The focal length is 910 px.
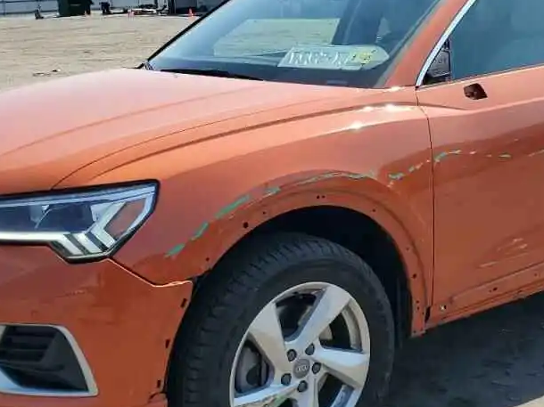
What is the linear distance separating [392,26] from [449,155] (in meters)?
0.62

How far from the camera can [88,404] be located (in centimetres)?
271

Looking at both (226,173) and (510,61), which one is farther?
(510,61)

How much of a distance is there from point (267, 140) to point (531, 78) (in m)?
1.32

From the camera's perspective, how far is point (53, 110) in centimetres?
332

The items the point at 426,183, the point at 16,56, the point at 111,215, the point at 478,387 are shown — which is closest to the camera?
the point at 111,215

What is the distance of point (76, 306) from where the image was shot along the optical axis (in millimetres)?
2637

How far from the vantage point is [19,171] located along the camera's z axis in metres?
2.79

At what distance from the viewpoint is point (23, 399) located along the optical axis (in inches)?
108

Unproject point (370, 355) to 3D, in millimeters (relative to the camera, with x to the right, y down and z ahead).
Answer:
(352, 544, 3231)

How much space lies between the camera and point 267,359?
2.99 metres

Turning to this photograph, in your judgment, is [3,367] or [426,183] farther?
[426,183]

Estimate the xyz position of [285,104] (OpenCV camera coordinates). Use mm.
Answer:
(48, -338, 3134)

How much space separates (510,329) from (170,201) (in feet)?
7.83

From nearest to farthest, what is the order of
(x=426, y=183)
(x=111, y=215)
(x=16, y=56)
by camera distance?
(x=111, y=215), (x=426, y=183), (x=16, y=56)

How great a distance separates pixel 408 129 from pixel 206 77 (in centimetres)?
92

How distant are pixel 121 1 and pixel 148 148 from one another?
220ft

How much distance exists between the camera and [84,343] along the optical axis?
2.66 m

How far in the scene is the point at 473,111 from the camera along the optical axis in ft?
11.2

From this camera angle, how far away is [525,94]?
3.60m

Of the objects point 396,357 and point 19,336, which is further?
point 396,357

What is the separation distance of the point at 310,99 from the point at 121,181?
2.64 ft

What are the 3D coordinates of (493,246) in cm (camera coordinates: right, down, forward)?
(87, 17, 353)
